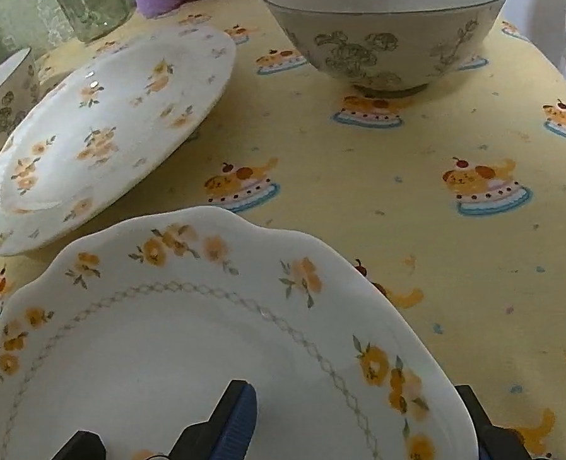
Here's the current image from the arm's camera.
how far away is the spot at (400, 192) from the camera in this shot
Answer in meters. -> I'd estimate 0.163 m.
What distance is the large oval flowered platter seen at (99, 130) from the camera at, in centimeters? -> About 25.7 cm from the camera.
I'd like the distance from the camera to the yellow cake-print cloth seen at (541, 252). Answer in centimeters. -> The camera is 13.1 cm from the yellow cake-print cloth seen at (541, 252).
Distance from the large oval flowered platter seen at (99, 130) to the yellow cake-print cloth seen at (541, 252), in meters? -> Approximately 0.281 m.
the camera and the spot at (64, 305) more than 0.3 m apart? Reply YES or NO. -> NO
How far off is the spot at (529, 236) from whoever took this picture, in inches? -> Approximately 5.4 in.
